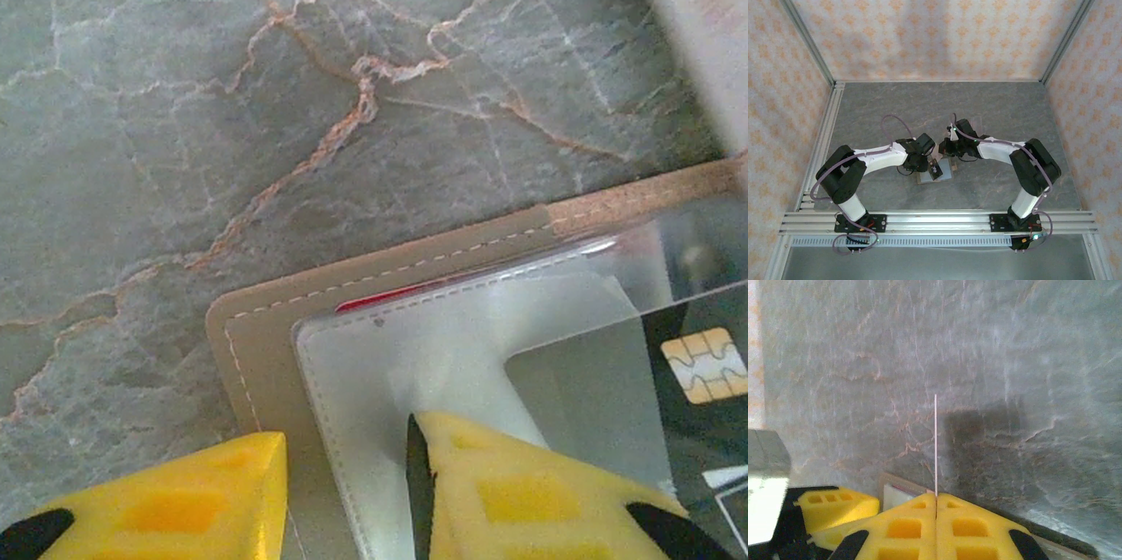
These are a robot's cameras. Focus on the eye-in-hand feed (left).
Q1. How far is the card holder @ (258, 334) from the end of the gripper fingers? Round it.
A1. Looks like 1in.

